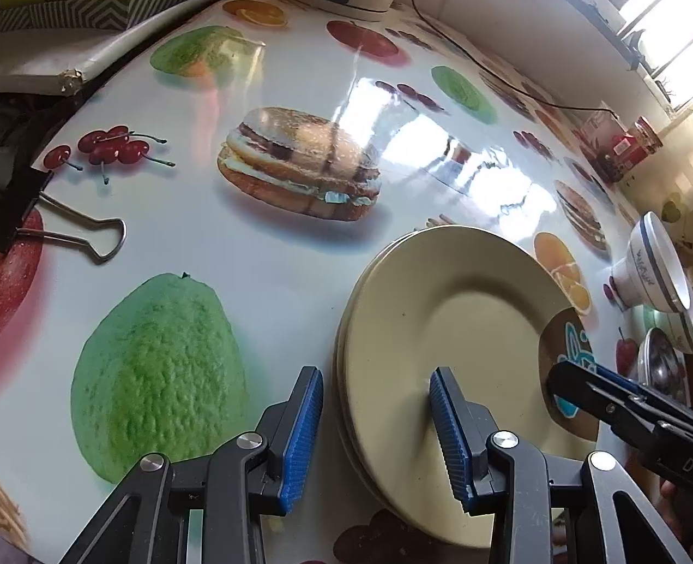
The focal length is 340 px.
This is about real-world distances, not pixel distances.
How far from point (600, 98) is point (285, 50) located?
70.1 cm

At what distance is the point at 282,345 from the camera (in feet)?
0.441

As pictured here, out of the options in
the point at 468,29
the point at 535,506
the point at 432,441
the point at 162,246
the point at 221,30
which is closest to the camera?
the point at 535,506

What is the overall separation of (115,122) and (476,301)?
22.5cm

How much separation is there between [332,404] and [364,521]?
2.06 inches

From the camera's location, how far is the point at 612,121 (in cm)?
41.7

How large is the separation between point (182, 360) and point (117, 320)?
0.108 ft

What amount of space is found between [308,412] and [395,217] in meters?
0.126

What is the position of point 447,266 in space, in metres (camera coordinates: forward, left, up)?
(0.142, -0.044, 0.007)

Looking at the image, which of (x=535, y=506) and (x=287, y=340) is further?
(x=287, y=340)

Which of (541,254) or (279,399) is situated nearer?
(279,399)

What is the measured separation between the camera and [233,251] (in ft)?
0.473

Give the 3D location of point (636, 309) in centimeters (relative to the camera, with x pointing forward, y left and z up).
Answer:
(27.8, -33.3, -2.9)

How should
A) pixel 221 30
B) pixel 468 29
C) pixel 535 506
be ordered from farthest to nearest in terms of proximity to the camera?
1. pixel 468 29
2. pixel 221 30
3. pixel 535 506

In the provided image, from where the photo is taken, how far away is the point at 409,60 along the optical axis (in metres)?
0.301

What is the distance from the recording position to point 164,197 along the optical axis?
0.466 ft

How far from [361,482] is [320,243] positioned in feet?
0.363

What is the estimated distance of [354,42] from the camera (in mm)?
277

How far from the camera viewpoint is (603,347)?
21.9 cm

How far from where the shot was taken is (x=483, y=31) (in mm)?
471

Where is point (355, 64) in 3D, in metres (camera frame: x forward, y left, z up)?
(0.255, -0.005, 0.195)

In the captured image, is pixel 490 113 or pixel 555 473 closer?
pixel 555 473

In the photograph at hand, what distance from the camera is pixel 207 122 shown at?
170 millimetres
